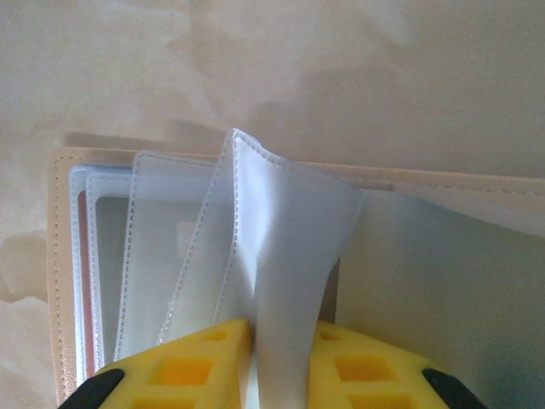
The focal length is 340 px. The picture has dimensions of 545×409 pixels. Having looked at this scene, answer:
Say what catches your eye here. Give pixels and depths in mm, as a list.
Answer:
- holder (58, 273): 112 mm

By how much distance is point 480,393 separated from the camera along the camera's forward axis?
0.084 m

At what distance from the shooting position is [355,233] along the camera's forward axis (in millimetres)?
85

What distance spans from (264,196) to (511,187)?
5.6 cm

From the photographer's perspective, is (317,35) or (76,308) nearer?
(317,35)

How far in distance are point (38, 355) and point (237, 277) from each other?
9.4 centimetres

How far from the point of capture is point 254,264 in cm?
8.4

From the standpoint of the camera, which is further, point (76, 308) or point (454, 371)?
point (76, 308)

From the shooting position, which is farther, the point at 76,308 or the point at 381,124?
the point at 76,308

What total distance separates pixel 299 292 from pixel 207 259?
0.090 ft

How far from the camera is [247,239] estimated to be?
0.085 meters

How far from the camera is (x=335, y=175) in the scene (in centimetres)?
7.9

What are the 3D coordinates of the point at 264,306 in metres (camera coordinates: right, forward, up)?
(-0.002, 0.082, -0.024)

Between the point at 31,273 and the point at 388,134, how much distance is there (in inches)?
5.05

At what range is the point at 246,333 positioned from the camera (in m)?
0.084

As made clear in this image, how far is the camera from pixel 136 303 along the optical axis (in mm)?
97

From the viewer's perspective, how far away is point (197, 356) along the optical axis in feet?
0.227

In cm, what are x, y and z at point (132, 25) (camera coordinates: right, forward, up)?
(-4.1, 9.6, 5.3)
